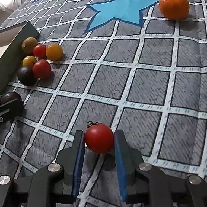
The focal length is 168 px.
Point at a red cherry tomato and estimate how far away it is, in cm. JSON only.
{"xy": [99, 139], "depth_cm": 10.8}
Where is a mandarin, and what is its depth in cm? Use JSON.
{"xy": [174, 1], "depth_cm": 15.6}
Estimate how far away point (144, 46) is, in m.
0.17
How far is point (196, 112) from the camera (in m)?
0.12
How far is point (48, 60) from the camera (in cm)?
22.1
